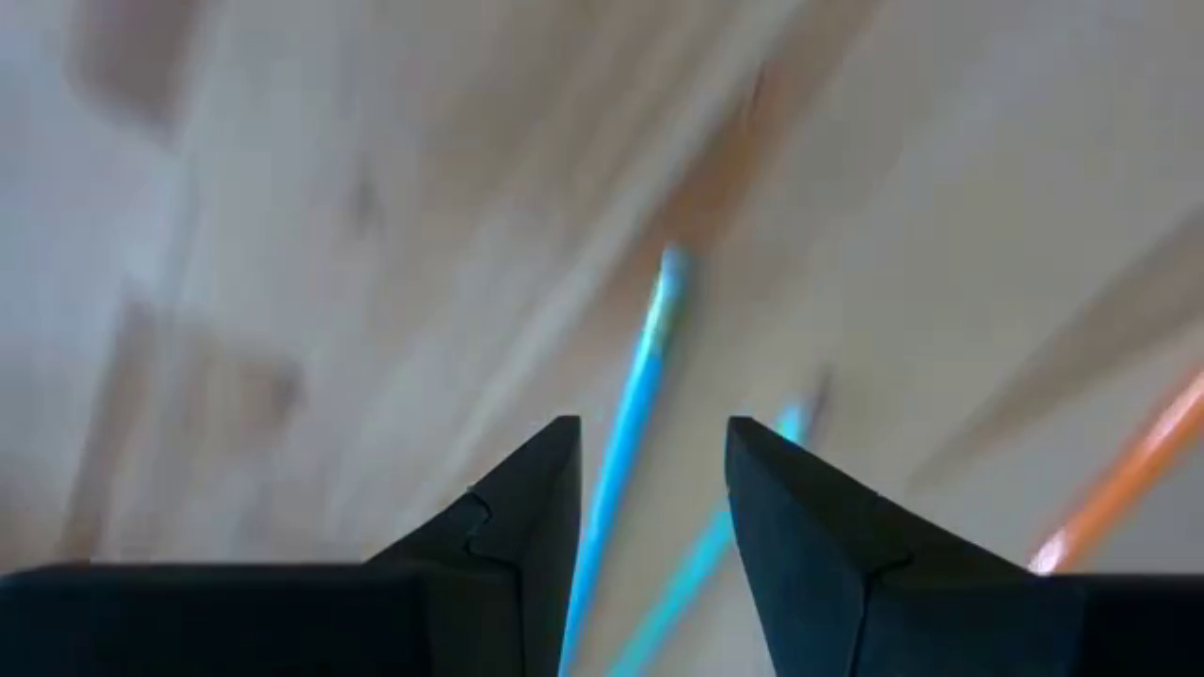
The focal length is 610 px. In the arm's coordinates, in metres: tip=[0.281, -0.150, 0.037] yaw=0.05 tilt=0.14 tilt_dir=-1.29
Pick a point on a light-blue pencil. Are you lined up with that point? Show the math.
Light-blue pencil: pixel (642, 386)
Spot straight below the gripper: (643, 347)
Offset right in the picture ~ -0.001 m
Offset up in the picture ~ -0.011 m
Picture right, in the arm's axes = (cos(yaw), sin(yaw)) = (cos(0.05), sin(0.05)) = (0.999, 0.050)
Picture up, in the arm's axes = (-sin(yaw), cos(yaw)) = (-0.050, 0.999)
Move = offset right * picture right + offset up * picture up = -0.001 * (0.999, 0.050) + (-0.011) * (-0.050, 0.999) = (0.000, -0.011) m
New position = tip + move = (0.281, -0.150) + (0.000, -0.011) = (0.281, -0.161) m
Distance to move = sqrt(0.000**2 + (-0.011)**2) = 0.011 m
Lined up (within 0.02 m)? 0.011 < 0.02, so yes
